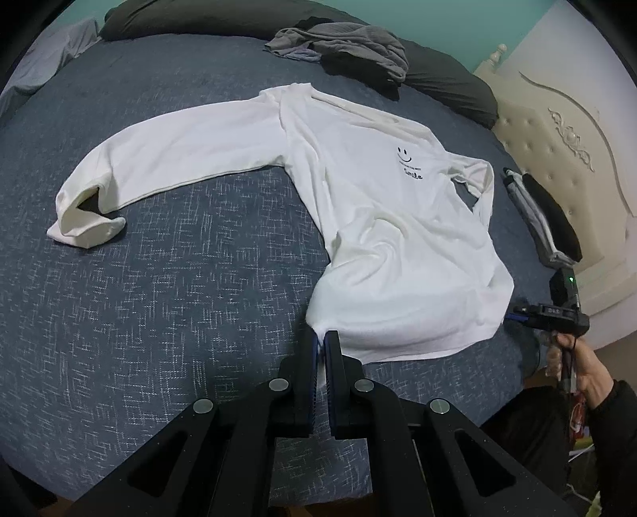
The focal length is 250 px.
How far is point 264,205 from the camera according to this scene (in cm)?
27.3

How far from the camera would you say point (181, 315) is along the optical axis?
19.1 centimetres

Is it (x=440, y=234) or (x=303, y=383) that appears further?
(x=440, y=234)

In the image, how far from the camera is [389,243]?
0.301 m

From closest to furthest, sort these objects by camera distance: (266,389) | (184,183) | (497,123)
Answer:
1. (266,389)
2. (184,183)
3. (497,123)

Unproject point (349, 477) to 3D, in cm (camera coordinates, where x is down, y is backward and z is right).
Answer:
(19.9, -17.5, 2.9)

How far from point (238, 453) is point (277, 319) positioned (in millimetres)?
179

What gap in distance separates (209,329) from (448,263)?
1.131 ft

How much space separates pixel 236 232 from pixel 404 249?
0.211 metres

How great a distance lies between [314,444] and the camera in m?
0.182

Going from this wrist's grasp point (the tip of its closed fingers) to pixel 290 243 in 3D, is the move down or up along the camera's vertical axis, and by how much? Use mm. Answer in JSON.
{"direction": "up", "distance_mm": 65}

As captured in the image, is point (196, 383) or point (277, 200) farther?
point (277, 200)

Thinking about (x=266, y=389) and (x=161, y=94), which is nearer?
(x=266, y=389)

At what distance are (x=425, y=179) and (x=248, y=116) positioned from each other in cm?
34.1

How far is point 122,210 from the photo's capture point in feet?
0.656

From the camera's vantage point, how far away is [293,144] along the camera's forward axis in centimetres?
31.4

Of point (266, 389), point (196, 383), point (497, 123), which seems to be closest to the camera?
point (266, 389)

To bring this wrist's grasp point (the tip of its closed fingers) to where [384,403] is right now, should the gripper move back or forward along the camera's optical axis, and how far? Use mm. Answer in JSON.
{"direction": "back", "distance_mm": 63}

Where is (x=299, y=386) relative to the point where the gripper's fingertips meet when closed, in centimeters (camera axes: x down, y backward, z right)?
(0.7, 4.9, -0.7)

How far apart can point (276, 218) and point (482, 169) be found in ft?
1.983

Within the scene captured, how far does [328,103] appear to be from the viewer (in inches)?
16.96

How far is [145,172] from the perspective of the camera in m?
0.217

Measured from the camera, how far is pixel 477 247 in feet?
1.309

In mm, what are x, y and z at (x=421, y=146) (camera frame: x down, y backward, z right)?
(-291, -486, 238)

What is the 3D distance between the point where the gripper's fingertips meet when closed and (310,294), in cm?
12.2

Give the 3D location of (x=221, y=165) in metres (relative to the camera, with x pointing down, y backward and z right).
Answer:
(-0.131, -0.266, -0.121)

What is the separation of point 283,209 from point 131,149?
22.2cm
